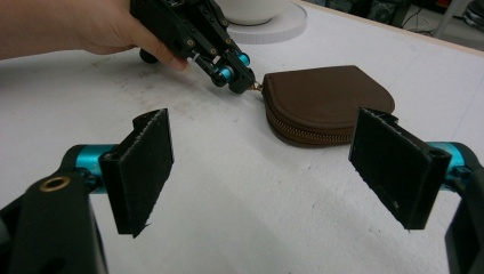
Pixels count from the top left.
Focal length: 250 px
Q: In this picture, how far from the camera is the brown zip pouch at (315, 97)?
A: 21.0cm
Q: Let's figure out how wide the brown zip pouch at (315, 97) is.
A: 10.6cm
